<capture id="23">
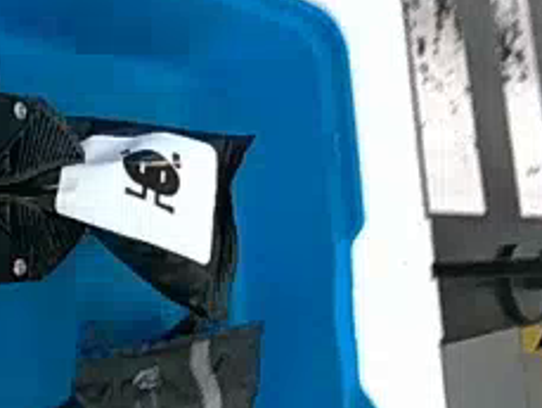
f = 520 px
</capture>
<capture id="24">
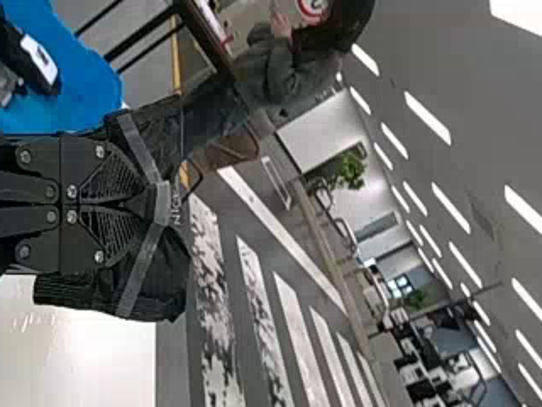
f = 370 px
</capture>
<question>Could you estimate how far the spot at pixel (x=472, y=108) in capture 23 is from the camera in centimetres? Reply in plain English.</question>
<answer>In camera coordinates, the spot at pixel (x=472, y=108) in capture 23 has a depth of 213.3 centimetres.</answer>
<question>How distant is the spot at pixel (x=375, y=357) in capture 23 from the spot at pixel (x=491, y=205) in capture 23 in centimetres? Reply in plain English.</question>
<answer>Taking depth into account, the spot at pixel (x=491, y=205) in capture 23 and the spot at pixel (x=375, y=357) in capture 23 are 193.4 centimetres apart.</answer>
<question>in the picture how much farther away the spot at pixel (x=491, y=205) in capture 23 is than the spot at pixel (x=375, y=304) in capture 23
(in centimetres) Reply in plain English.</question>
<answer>How much farther the spot at pixel (x=491, y=205) in capture 23 is than the spot at pixel (x=375, y=304) in capture 23 from the camera: 174.4 centimetres.</answer>
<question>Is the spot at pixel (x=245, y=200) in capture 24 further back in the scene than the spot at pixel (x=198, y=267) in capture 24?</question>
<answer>yes</answer>
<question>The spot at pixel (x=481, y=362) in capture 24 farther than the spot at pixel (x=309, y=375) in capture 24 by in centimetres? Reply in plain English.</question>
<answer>The spot at pixel (x=481, y=362) in capture 24 is farther from the camera than the spot at pixel (x=309, y=375) in capture 24 by 435.0 centimetres.</answer>
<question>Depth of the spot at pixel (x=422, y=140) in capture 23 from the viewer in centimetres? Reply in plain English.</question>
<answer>The range from the camera to the spot at pixel (x=422, y=140) in capture 23 is 185.5 centimetres.</answer>
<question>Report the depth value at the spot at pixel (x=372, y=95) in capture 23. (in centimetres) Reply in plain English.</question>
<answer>The spot at pixel (x=372, y=95) in capture 23 has a depth from the camera of 41.3 centimetres.</answer>
